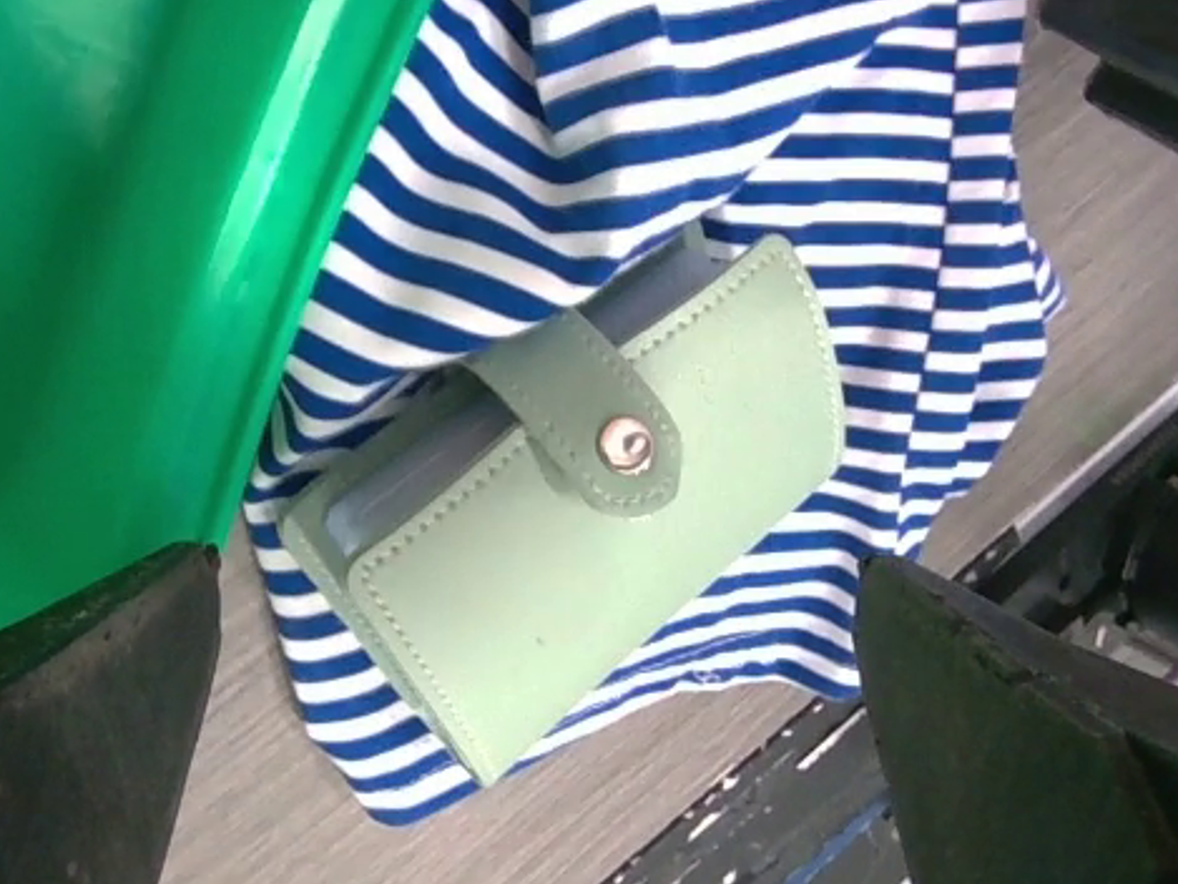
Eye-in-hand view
[INFO] larger camera distance the green bin or the card holder: The card holder.
[INFO] the card holder long side: 11 cm.
[INFO] Euclidean the card holder at <656, 443>–the green bin at <86, 18>: 11 cm.
